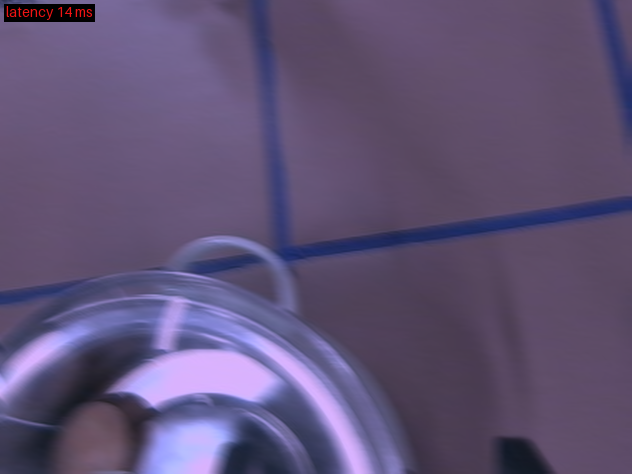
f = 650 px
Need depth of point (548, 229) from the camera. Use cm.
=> 42
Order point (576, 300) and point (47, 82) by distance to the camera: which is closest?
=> point (576, 300)
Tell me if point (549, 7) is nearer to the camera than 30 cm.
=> nope
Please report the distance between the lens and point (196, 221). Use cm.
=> 47
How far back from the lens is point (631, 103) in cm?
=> 42
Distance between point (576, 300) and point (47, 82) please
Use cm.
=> 42
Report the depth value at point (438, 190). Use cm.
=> 44
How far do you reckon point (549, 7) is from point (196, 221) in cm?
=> 29
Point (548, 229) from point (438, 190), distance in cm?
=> 8
